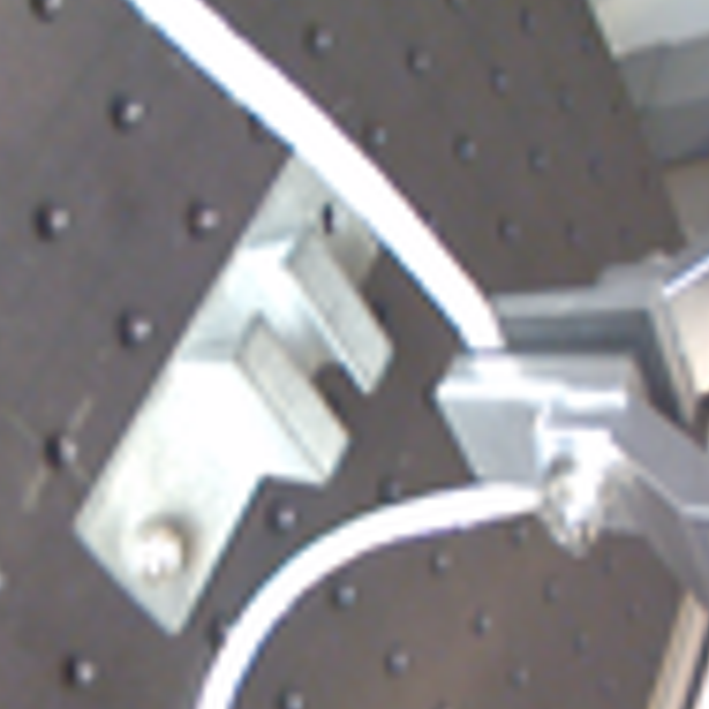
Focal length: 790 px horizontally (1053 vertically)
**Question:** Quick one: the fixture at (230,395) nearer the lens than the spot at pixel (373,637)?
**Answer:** Yes

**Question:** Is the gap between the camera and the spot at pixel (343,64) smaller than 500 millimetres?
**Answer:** Yes

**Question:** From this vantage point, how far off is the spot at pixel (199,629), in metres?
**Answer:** 0.173 metres

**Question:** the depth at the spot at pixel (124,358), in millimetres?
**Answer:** 163 millimetres

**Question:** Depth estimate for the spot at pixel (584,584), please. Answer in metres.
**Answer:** 0.268 metres

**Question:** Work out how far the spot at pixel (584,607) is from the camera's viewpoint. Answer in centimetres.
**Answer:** 26.9 centimetres

